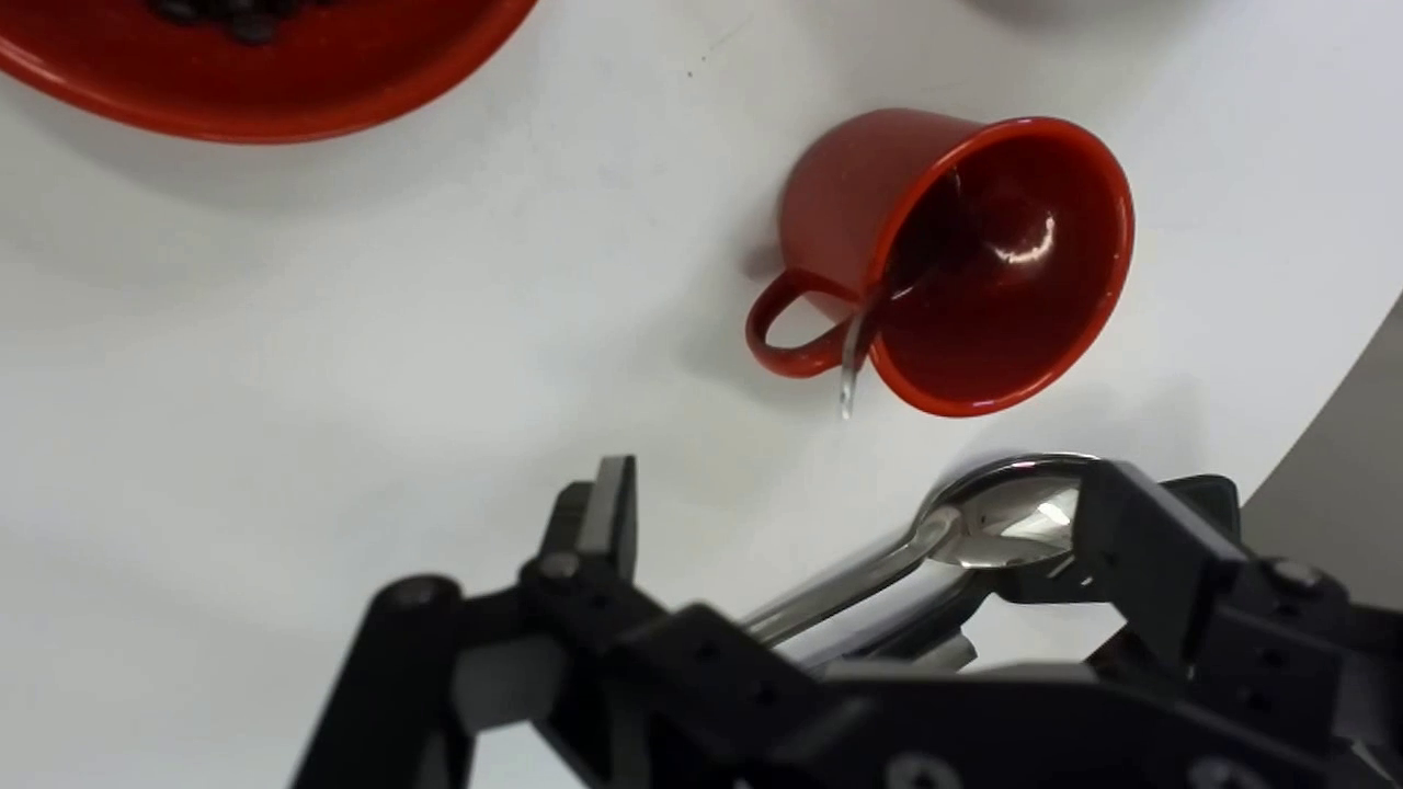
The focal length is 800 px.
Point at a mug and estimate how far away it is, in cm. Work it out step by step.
Location: (957, 220)
Edge pixels: (780, 211), (1117, 297)
Size in pixels = sqrt((1117 - 780)**2 + (297 - 211)**2) = 348 px
Actual size ~ 11.3 cm
Distance = focal length * actual size / size in pixels = 800 * 11.3 / 348 = 26.0 cm
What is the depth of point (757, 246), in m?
0.300
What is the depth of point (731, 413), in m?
0.328
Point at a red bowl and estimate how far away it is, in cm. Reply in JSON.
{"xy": [363, 58], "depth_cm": 21.1}
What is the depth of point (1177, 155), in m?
0.334
